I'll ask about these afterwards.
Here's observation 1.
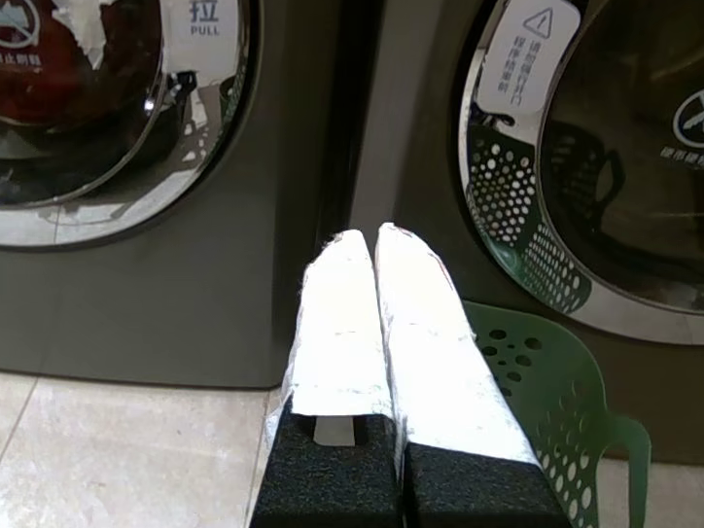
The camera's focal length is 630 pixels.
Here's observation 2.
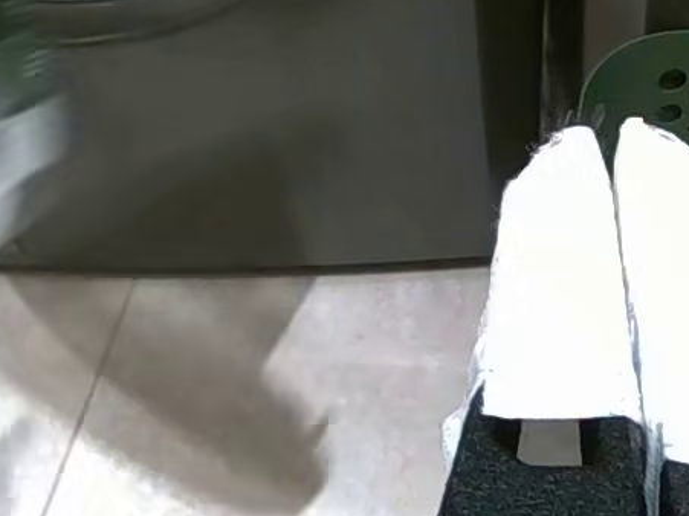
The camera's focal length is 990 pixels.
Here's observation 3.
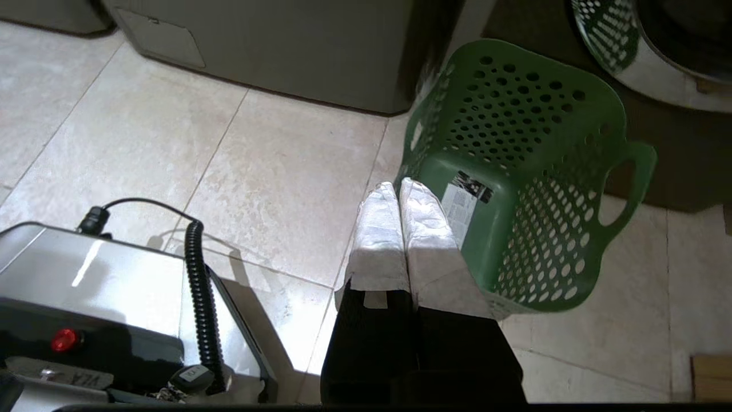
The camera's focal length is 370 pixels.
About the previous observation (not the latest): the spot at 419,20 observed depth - 69.7 cm
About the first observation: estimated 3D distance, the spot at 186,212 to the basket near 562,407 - 45.2 cm
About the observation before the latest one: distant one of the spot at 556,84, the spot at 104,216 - the spot at 104,216
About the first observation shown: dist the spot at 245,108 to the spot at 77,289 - 34.1 cm
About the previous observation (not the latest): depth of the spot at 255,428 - 86.6 cm
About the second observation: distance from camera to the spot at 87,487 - 86.1 cm
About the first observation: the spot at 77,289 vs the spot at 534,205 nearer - the spot at 534,205
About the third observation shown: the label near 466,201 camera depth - 81.2 cm
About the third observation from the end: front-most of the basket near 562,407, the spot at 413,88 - the spot at 413,88
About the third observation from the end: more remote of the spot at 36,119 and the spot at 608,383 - the spot at 608,383
